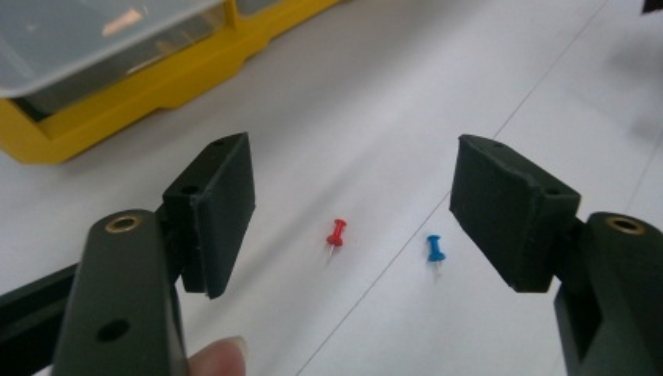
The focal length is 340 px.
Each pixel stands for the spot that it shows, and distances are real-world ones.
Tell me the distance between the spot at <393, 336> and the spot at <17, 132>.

7.7 inches

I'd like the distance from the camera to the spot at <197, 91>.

8.5 inches

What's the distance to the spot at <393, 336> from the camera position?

6.5 inches

